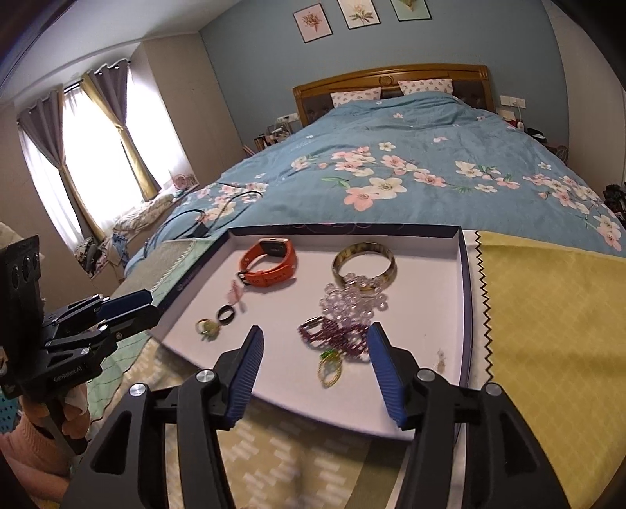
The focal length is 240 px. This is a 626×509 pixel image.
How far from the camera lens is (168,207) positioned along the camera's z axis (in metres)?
1.935

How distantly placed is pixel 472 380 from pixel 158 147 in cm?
292.1

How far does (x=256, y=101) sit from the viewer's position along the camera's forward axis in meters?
2.128

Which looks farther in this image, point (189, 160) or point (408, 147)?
point (189, 160)

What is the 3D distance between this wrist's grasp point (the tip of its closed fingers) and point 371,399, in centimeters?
6.1

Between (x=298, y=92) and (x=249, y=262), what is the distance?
2.338 meters

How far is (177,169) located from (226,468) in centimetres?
279.3

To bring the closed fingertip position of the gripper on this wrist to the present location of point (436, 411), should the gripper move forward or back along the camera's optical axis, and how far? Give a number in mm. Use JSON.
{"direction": "back", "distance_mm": 73}

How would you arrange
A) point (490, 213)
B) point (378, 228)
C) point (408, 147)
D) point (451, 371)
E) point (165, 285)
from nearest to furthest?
point (451, 371) < point (378, 228) < point (165, 285) < point (490, 213) < point (408, 147)

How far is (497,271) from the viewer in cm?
17.6

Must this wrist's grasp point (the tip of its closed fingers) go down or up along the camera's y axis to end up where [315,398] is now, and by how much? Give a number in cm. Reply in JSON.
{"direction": "down", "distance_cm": 5.2}

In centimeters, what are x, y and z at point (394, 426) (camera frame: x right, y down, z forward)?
(5.0, 9.6, 12.1)

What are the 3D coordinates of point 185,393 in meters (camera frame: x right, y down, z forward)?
(-0.042, 0.039, 0.063)

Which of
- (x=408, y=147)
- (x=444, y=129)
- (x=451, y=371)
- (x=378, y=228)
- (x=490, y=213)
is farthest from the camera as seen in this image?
(x=444, y=129)

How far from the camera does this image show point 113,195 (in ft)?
5.527

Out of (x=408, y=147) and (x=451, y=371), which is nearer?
(x=451, y=371)

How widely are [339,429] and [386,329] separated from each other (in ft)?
0.280

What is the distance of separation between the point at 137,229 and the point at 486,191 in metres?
2.344

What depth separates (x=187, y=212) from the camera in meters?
0.872

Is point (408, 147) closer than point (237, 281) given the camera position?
No

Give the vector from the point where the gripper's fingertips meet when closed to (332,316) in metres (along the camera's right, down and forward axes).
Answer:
(0.014, 0.001, 0.068)

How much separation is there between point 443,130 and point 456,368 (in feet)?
3.889

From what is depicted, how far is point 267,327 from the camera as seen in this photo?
21.1cm

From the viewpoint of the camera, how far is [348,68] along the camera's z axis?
156.8 centimetres

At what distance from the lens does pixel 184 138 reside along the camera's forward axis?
1928 mm

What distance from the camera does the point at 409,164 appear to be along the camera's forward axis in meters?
0.626

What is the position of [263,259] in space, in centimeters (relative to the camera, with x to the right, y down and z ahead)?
(-6.3, -1.5, 29.6)
